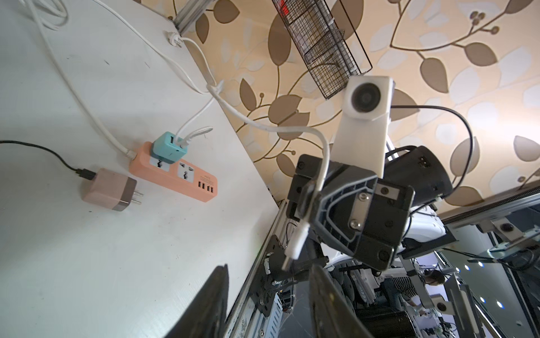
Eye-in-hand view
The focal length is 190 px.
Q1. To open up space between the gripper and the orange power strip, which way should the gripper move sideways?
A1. right

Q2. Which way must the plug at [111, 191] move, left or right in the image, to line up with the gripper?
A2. right

